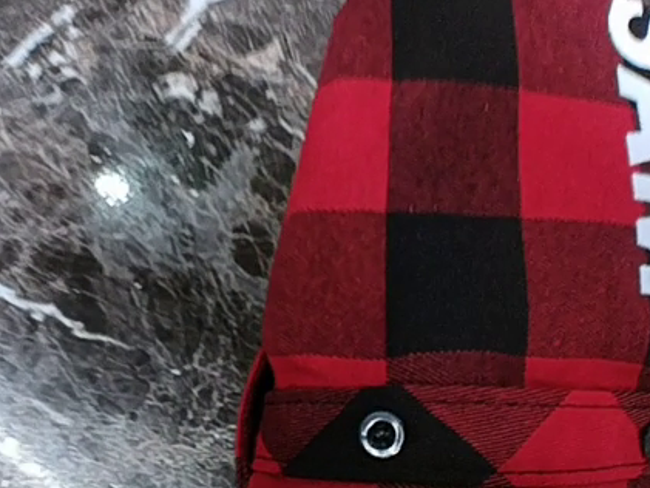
how far away is the point at 337,74 from the camera in this shot The point at 337,74 sits about 6.0 in away.
Let me know the depth of the point at 585,62. About 5.7 in from the camera.
How far is the point at 589,37 from me, looking through this camera? Roughly 5.8 in.
Can you tell if the point at 56,280 is more than 8.8 in away from the camera? Return a boolean. false
